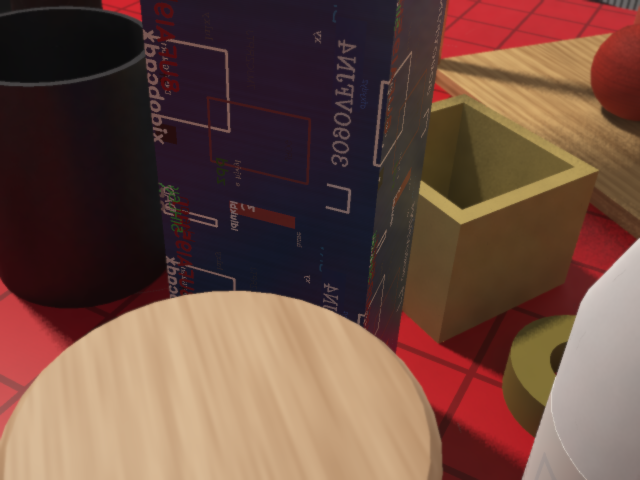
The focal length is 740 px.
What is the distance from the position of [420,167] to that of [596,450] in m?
0.130

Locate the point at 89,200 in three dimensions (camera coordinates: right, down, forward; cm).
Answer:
(-9.9, -1.7, 32.0)

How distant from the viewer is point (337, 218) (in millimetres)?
207

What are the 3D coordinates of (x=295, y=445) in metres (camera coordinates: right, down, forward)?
(-0.004, 0.030, 0.108)

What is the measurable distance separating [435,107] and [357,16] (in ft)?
0.728

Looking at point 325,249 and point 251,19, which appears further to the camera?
point 325,249

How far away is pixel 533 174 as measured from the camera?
367 mm

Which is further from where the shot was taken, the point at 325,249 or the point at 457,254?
the point at 457,254

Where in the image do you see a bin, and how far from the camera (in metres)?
[494, 234], 0.321 metres

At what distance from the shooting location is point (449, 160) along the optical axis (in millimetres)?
412

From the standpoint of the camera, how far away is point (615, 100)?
0.488m

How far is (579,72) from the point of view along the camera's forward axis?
57.2cm

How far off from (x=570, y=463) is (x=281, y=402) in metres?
0.073

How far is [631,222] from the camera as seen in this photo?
0.418m

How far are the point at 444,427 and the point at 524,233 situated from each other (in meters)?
0.094

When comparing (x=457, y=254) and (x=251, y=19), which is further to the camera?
(x=457, y=254)

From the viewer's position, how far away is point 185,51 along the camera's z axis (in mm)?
194

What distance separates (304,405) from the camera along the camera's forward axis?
0.114 m
